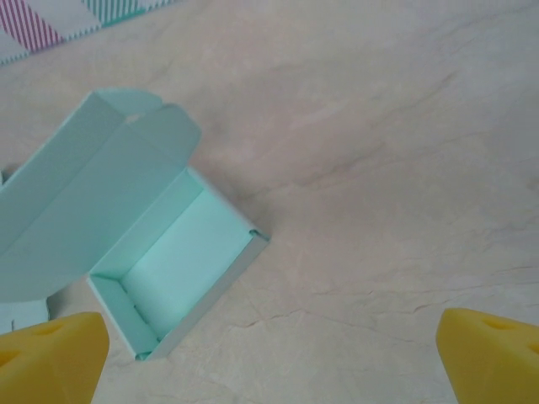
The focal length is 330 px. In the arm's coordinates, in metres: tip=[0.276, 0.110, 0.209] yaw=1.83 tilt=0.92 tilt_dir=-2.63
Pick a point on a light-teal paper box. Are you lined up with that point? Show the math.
Light-teal paper box: pixel (109, 204)
Going straight down, the gripper lands at: (346, 342)
Offset right in the image ≈ -0.169 m
Offset up in the image ≈ 0.103 m
Image right, in the arm's axes = (cos(yaw), sin(yaw)) = (cos(1.83), sin(1.83)) = (-0.256, 0.967)
Image up, in the arm's axes = (-sin(yaw), cos(yaw)) = (-0.967, -0.256)
Move = offset right × image right + offset up × image up = -0.169 × (-0.256, 0.967) + 0.103 × (-0.967, -0.256) = (-0.056, -0.190) m
Target = tip + move = (0.276, 0.110) + (-0.056, -0.190) = (0.220, -0.080) m
Distance to move = √((-0.056)² + (-0.190)²) = 0.198 m
Lined up (within 0.02 m)? 0.198 ≥ 0.02, so no
